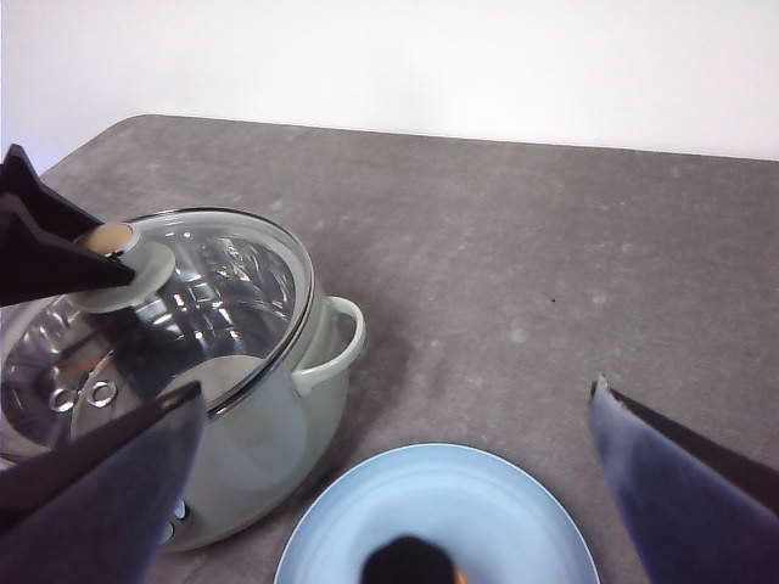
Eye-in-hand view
Which side of the gripper, left or right, faces toward the lid in the camera image?

left

If the gripper is at the image centre, which way, left or right, must it move in the image to get away from the lid?

right

